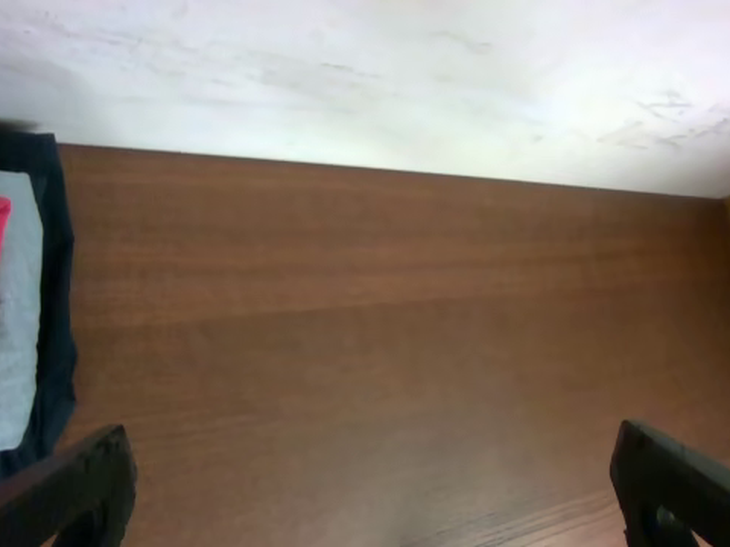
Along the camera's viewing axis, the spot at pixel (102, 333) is 37.3cm out.
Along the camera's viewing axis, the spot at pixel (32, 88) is 33.7cm out.
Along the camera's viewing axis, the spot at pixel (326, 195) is 50.2cm out.
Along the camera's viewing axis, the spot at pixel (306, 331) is 45.1cm out.
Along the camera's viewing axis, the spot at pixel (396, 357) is 48.7cm out.
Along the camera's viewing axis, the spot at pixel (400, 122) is 45.7cm out.
